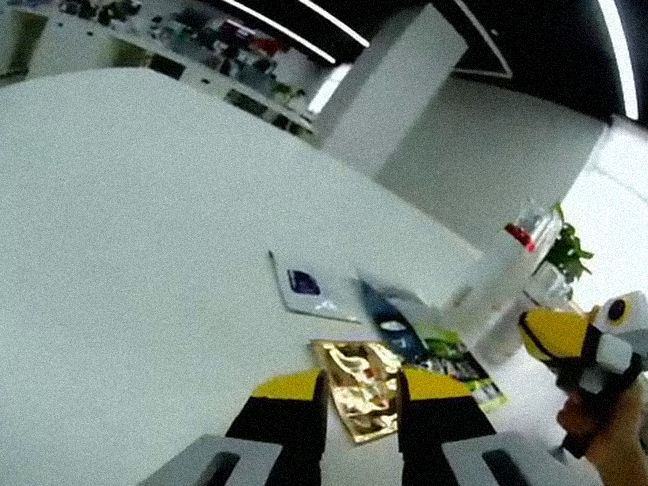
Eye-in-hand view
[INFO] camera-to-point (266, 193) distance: 0.311 metres.
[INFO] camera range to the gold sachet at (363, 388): 0.139 metres.
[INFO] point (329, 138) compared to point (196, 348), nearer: Point (196, 348).
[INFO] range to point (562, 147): 1.848 metres.
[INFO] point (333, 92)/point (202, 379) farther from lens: Point (333, 92).
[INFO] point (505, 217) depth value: 2.215 metres.
